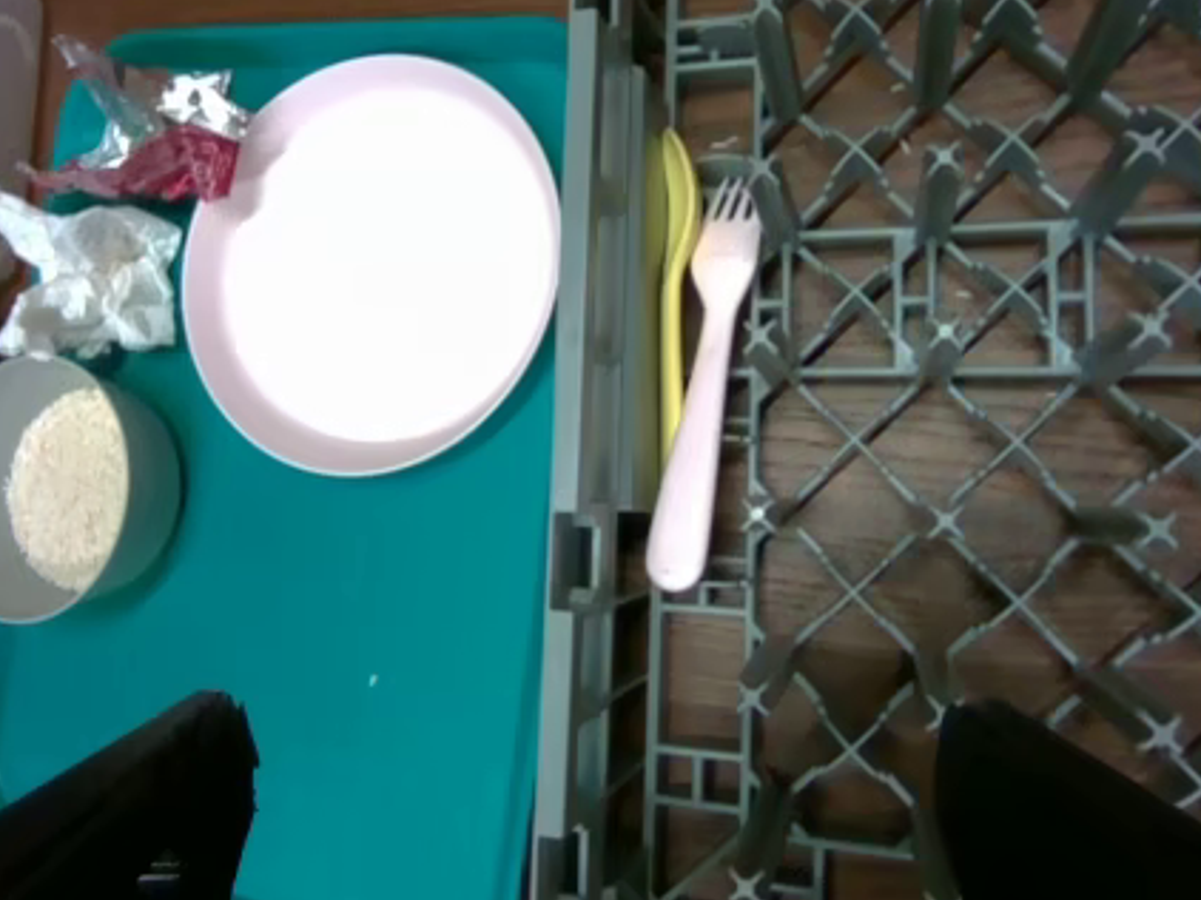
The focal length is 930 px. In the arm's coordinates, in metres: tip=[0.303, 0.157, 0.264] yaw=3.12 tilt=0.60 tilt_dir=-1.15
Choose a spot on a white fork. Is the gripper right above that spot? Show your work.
White fork: at (729, 223)
Going straight down, the gripper lands at: (789, 570)
Offset right in the picture ≈ -0.019 m
Offset up in the picture ≈ 0.128 m
Picture right, in the arm's axes = (cos(yaw), sin(yaw)) = (cos(3.12), sin(3.12)) = (-1.000, 0.022)
Picture up, in the arm's axes = (-sin(yaw), cos(yaw)) = (-0.022, -1.000)
Move = offset right * picture right + offset up * picture up = -0.019 * (-1.000, 0.022) + 0.128 * (-0.022, -1.000) = (0.016, -0.128) m
New position = tip + move = (0.303, 0.157) + (0.016, -0.128) = (0.319, 0.029) m
Distance to move = sqrt(0.016^2 + (-0.128)^2) = 0.129 m
Lined up (within 0.02 m)? 0.129 >= 0.02, so no
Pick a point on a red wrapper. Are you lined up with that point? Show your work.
Red wrapper: at (180, 163)
Going straight down, the gripper lands at: (789, 570)
Offset right in the picture ≈ -0.267 m
Offset up in the picture ≈ 0.175 m
Picture right, in the arm's axes = (cos(yaw), sin(yaw)) = (cos(3.12), sin(3.12)) = (-1.000, 0.022)
Picture up, in the arm's axes = (-sin(yaw), cos(yaw)) = (-0.022, -1.000)
Move = offset right * picture right + offset up * picture up = -0.267 * (-1.000, 0.022) + 0.175 * (-0.022, -1.000) = (0.263, -0.181) m
New position = tip + move = (0.303, 0.157) + (0.263, -0.181) = (0.566, -0.024) m
Distance to move = sqrt(0.263^2 + (-0.181)^2) = 0.319 m
Lined up (within 0.02 m)? 0.319 >= 0.02, so no
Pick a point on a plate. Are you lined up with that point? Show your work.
Plate: at (368, 257)
Going straight down, the gripper lands at: (789, 570)
Offset right in the picture ≈ -0.187 m
Offset up in the picture ≈ 0.134 m
Picture right, in the arm's axes = (cos(yaw), sin(yaw)) = (cos(3.12), sin(3.12)) = (-1.000, 0.022)
Picture up, in the arm's axes = (-sin(yaw), cos(yaw)) = (-0.022, -1.000)
Move = offset right * picture right + offset up * picture up = -0.187 * (-1.000, 0.022) + 0.134 * (-0.022, -1.000) = (0.184, -0.138) m
New position = tip + move = (0.303, 0.157) + (0.184, -0.138) = (0.487, 0.019) m
Distance to move = sqrt(0.184^2 + (-0.138)^2) = 0.230 m
Lined up (within 0.02 m)? 0.230 >= 0.02, so no
